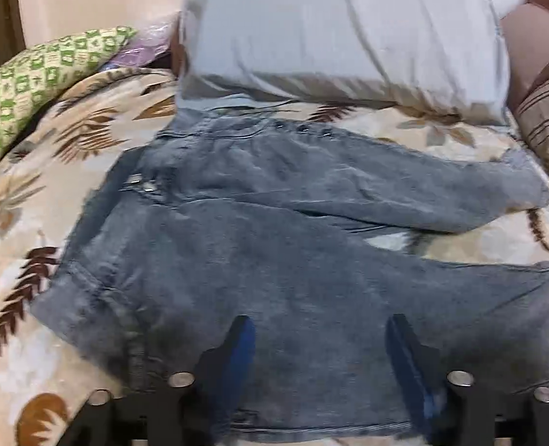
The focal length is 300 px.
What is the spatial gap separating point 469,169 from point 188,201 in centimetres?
36.1

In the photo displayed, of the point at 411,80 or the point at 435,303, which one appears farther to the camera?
the point at 411,80

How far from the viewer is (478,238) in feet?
1.02

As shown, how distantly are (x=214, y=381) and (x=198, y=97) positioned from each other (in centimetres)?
49.3

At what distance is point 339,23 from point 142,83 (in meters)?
0.40

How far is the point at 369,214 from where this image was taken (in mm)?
267

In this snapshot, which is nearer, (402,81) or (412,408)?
(412,408)

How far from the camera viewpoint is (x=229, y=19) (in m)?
0.43

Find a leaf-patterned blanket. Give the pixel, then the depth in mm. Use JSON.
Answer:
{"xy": [87, 130], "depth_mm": 449}

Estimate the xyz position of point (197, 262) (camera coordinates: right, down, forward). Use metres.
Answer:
(-0.062, 0.031, 0.233)

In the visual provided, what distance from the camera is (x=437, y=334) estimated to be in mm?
202

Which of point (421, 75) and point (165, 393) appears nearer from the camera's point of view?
point (165, 393)

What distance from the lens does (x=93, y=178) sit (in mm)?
371

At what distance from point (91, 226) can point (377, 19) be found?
0.52 m

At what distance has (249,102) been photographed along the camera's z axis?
48.0 cm

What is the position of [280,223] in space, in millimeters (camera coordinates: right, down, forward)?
(5, 0, 252)

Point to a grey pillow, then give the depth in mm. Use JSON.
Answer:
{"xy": [345, 23], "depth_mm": 420}

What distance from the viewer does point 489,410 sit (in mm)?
50

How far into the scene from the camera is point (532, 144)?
45.9 centimetres
